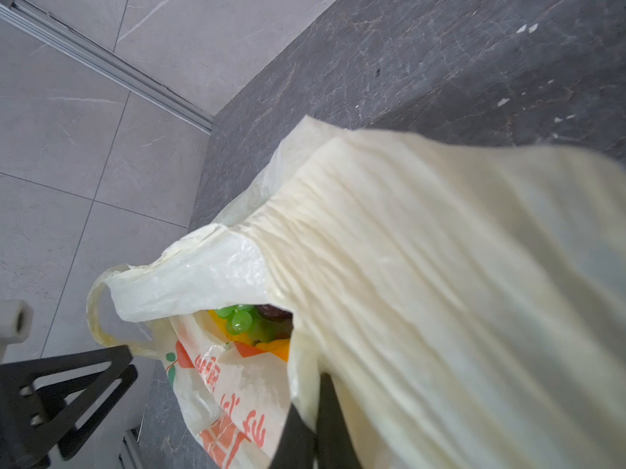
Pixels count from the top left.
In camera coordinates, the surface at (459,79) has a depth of 21.6 cm.
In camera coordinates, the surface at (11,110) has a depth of 50.6 cm.
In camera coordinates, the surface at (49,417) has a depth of 19.9 cm.
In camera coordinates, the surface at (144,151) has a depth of 65.2 cm.
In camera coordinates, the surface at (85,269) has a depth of 56.0 cm.
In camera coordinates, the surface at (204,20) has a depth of 48.6 cm.
